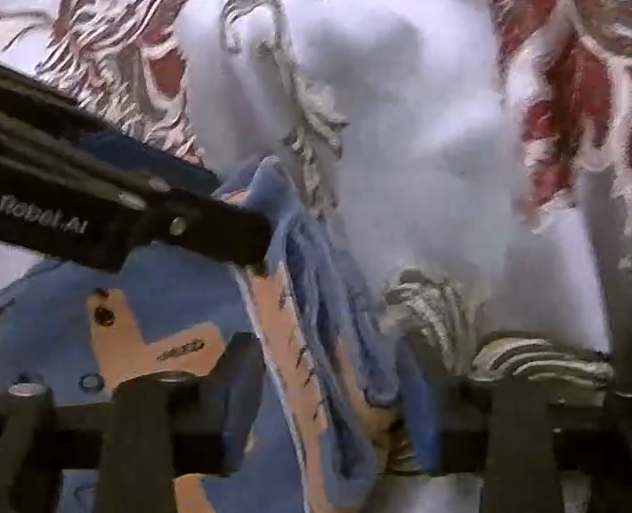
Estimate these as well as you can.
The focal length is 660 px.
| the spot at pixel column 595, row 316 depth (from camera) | 111 mm. |
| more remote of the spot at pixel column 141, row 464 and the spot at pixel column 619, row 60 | The spot at pixel column 619, row 60. |
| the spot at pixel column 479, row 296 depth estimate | 143 mm. |
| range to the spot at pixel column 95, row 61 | 319 mm. |
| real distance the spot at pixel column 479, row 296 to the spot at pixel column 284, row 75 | 115 mm. |
